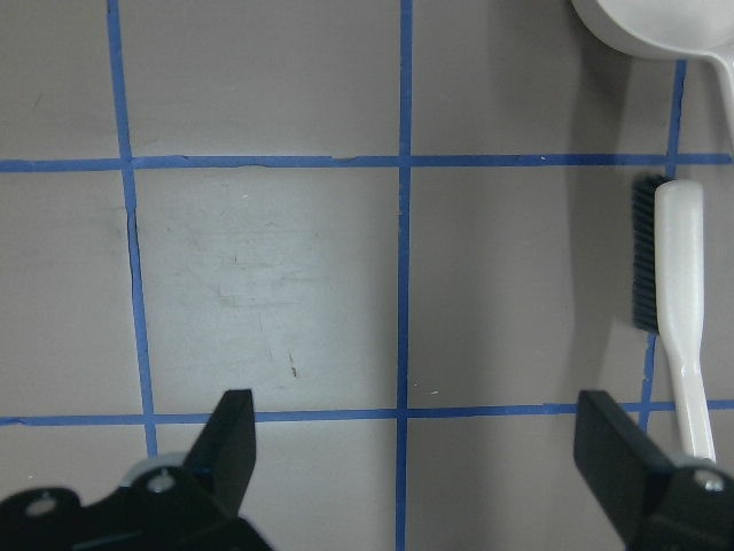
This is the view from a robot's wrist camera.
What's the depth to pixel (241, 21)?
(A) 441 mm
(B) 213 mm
(A)

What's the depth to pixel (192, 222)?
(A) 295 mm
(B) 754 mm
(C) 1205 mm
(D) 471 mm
(D)

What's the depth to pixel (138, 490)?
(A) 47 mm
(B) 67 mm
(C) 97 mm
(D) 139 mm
(C)

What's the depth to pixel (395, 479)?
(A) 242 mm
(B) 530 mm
(B)

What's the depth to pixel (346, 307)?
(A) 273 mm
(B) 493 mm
(B)

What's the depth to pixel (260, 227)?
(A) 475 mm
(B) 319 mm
(A)

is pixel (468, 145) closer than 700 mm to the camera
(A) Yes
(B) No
(A)

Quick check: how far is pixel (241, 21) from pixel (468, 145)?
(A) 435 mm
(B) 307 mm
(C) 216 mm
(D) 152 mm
(C)

